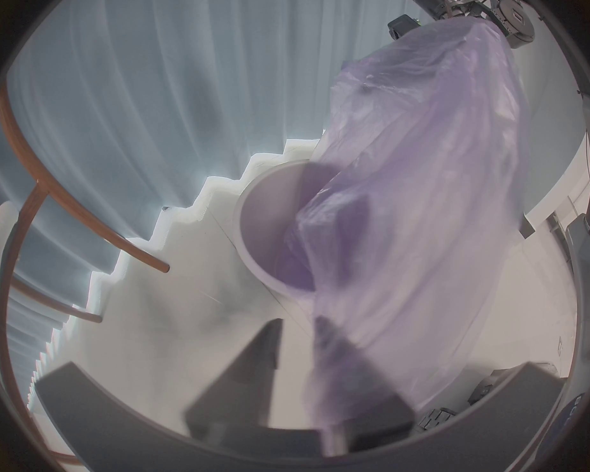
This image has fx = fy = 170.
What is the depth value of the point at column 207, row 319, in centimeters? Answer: That's 35.0 centimeters.
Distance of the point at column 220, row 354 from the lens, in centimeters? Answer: Depth: 30.9 centimeters.
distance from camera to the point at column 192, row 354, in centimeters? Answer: 30.3 centimeters from the camera.
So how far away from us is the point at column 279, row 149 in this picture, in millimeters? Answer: 622 millimeters.
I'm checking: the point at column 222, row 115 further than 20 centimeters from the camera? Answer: yes
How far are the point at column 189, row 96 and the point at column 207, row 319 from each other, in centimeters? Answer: About 58.4 centimeters apart.
